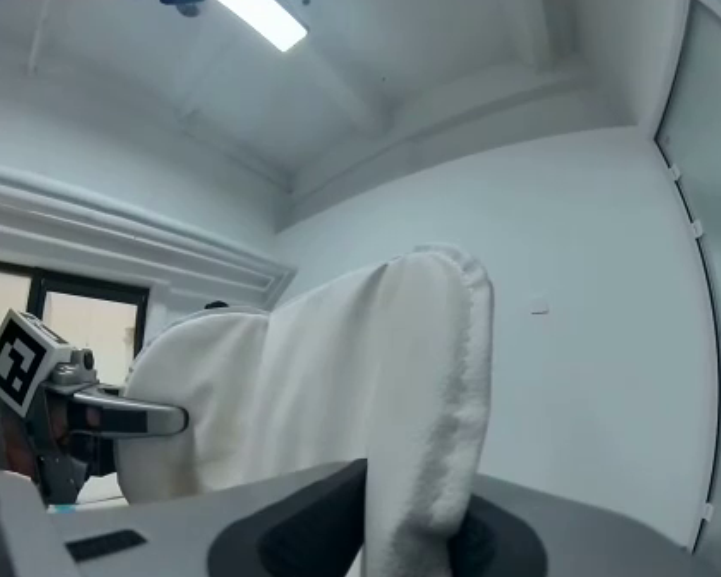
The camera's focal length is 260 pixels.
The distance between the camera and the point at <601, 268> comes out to 1.05 m.
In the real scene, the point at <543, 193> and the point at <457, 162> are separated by 0.64 m, point to point.
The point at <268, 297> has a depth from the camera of 2.69 m.
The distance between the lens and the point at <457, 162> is 1.72 m.
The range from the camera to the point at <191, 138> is 2.24 m.
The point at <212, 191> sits 2.38 m from the camera.
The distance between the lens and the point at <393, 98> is 2.27 m.
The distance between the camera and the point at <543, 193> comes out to 1.32 m.
